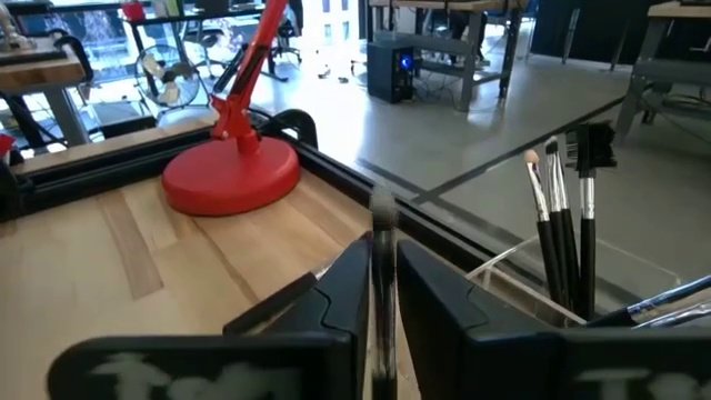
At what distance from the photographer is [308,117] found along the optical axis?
0.511 metres

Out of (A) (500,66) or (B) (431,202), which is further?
(A) (500,66)

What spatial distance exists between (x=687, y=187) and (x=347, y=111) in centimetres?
233.1

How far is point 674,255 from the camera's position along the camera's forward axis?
4.874 ft

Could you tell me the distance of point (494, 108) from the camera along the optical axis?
310.6cm

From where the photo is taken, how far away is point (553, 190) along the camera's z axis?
182 millimetres

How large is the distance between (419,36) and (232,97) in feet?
10.664

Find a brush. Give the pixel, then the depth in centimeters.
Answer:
[382,290], 10.0 centimeters

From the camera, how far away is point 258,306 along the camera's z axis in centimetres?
24.2

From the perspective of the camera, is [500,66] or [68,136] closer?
[68,136]

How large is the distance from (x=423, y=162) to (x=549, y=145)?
2.145 metres

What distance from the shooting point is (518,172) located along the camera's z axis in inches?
83.89

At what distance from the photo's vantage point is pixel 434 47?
10.188 feet

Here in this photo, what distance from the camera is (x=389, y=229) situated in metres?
0.104

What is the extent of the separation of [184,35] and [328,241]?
396.4 cm

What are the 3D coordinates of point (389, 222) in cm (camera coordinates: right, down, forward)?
(1.0, 0.7, 10.4)

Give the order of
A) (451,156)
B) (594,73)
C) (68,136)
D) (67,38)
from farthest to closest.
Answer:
(594,73)
(451,156)
(67,38)
(68,136)

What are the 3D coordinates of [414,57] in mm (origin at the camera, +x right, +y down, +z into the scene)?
(556, -1256, 3255)
